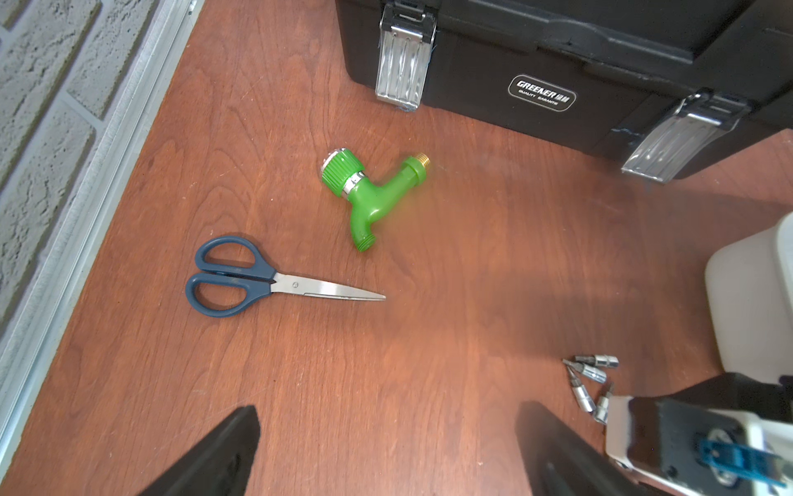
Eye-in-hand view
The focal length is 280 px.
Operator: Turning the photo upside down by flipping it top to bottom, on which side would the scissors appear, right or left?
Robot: left
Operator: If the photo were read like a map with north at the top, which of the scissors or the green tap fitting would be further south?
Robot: the scissors
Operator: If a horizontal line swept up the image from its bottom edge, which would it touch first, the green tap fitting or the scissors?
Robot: the scissors
